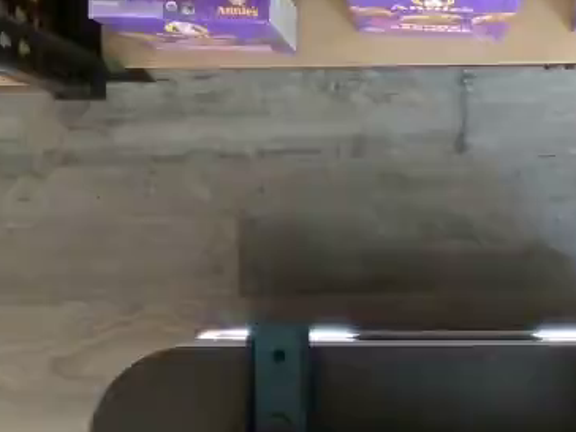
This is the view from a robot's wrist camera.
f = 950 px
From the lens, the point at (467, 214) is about 1006 mm away.
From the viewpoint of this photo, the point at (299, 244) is 1032 mm away.
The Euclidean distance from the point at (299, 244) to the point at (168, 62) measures 234 mm.
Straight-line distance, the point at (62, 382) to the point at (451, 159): 486 mm.
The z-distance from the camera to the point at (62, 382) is 1072 mm.
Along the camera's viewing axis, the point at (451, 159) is 1007 mm out.
